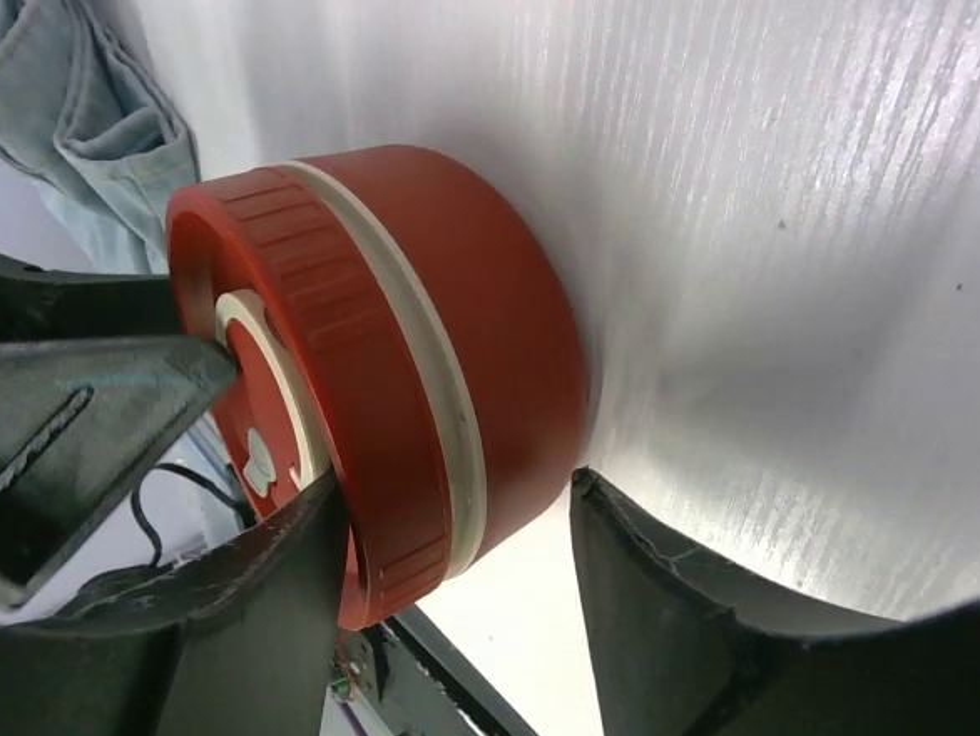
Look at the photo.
How far apart are the jaw tips and the blue-grey cloth at 51,96?
Answer: About 29.3 cm.
